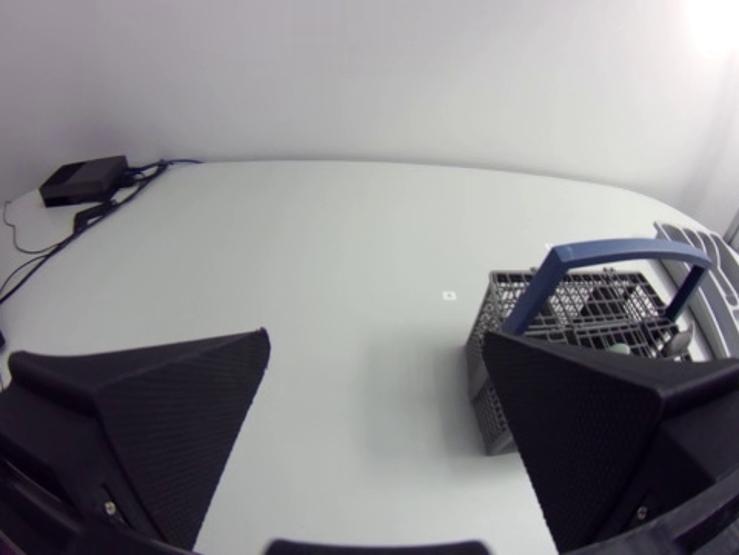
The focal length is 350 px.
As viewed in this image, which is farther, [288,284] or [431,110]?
[431,110]

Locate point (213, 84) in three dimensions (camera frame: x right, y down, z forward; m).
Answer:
(-0.321, -0.385, 0.578)

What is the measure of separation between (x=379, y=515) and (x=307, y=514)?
0.065 metres

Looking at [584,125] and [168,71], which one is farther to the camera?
[584,125]

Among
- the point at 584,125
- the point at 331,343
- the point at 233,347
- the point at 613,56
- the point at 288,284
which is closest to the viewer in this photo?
the point at 233,347

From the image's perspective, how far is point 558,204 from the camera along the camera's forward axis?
649 millimetres

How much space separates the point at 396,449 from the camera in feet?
1.027

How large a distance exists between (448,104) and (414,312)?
452 mm

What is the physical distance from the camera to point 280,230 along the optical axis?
1.768 ft

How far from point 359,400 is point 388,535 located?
146mm

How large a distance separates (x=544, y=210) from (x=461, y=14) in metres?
0.418

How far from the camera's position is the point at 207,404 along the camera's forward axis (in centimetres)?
7.1

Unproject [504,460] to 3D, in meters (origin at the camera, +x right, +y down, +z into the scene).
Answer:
(0.134, 0.188, 0.301)

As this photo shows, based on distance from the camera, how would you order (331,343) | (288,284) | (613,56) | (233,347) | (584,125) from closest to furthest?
(233,347), (331,343), (288,284), (613,56), (584,125)

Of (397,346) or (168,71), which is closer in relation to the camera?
(397,346)

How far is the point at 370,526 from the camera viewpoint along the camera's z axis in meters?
0.256

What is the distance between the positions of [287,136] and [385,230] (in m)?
0.323

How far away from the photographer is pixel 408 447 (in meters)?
0.314

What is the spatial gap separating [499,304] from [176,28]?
0.734 metres

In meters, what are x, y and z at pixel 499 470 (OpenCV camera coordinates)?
(0.127, 0.195, 0.293)

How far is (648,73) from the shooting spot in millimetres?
526

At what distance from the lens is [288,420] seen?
328mm

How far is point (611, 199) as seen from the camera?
694 mm
